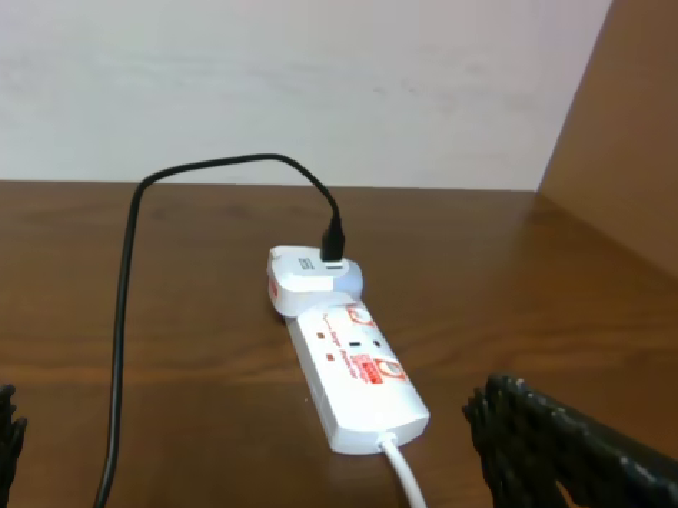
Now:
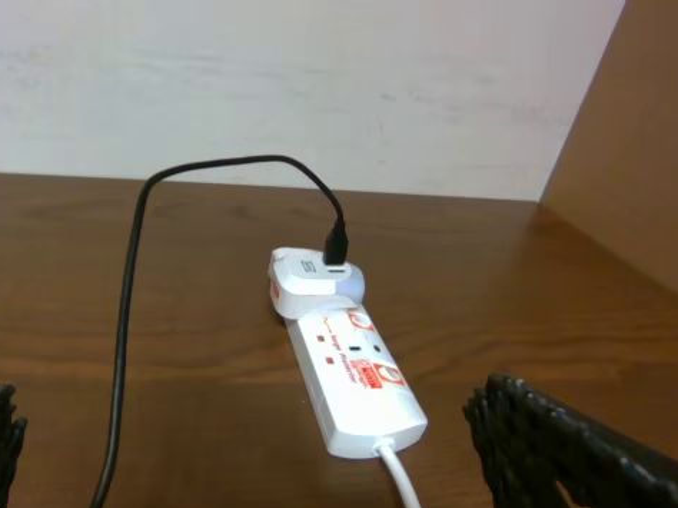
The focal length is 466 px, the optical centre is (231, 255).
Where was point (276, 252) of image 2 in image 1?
[274, 250]
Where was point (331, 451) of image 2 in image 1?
[333, 448]
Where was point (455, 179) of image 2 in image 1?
[452, 172]
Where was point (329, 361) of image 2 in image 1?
[330, 358]
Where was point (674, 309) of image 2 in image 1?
[675, 295]
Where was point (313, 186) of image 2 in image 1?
[309, 183]
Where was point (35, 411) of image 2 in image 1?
[36, 415]
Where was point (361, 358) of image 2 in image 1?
[361, 353]
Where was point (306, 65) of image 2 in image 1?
[299, 62]
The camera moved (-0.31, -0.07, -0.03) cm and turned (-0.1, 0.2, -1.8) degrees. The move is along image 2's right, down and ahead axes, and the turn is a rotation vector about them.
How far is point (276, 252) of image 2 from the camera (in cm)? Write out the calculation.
In image 1: (274, 250)
Lens distortion: small
With the camera's turn undone = (274, 250) rotated by (0.1, -0.2, 1.8) degrees = (273, 251)
Shift in x = 273 − 276 = -3 px, too small to triangulate
Depth ≈ 39.1 cm
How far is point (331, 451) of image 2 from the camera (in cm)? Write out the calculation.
In image 1: (333, 448)
Lens distortion: small
With the camera's turn undone = (333, 448) rotated by (0.1, -0.2, 1.8) degrees = (325, 450)
Shift in x = 325 − 331 = -6 px, too small to triangulate
Depth ≈ 28.0 cm
